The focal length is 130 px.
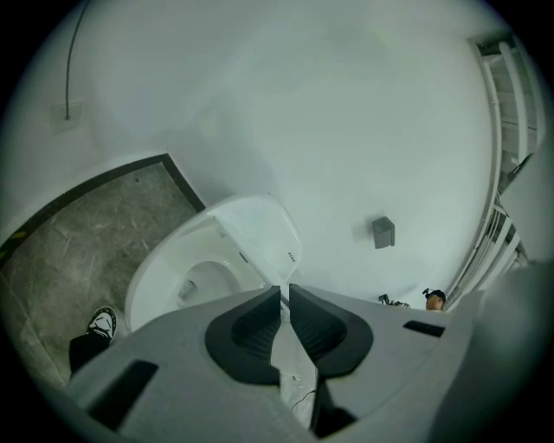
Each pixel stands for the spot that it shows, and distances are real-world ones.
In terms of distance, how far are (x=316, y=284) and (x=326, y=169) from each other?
3.187ft

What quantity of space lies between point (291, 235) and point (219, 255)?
267mm

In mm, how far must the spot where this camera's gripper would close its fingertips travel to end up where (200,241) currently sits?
309

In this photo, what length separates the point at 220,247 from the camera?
366 mm

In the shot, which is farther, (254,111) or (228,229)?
(254,111)

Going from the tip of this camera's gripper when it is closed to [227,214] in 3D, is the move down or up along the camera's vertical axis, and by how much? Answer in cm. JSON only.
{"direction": "up", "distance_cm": 7.8}

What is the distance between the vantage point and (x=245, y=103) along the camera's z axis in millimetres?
472

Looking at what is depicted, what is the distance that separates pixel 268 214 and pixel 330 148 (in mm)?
430

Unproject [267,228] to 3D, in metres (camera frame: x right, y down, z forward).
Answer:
(-0.053, 0.027, 0.484)

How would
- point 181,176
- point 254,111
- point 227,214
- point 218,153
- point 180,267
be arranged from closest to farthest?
point 180,267 → point 227,214 → point 254,111 → point 218,153 → point 181,176

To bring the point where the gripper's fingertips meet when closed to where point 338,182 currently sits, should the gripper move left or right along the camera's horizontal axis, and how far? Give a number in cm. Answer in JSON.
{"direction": "right", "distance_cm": 28.9}

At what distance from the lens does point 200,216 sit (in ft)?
1.148

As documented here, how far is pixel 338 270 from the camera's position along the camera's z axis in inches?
38.39

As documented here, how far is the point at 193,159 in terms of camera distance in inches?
25.02

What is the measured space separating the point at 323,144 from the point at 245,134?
14.69 inches

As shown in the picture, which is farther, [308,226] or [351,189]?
[308,226]

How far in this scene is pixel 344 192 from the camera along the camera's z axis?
65.4 centimetres

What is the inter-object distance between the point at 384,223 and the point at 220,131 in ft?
3.442

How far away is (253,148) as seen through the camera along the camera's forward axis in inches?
23.13

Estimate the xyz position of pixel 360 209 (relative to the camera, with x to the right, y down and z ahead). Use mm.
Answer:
(460, -69, 694)

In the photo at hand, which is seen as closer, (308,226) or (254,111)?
(254,111)

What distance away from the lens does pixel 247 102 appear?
1.542 ft

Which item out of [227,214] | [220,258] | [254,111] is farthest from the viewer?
[254,111]

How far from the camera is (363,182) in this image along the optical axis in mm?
613

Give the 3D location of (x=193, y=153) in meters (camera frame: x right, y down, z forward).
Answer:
(-0.500, -0.389, 0.616)

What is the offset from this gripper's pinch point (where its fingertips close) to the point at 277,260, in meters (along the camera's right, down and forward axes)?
(-0.024, 0.103, 0.411)

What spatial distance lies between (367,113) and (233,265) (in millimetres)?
835
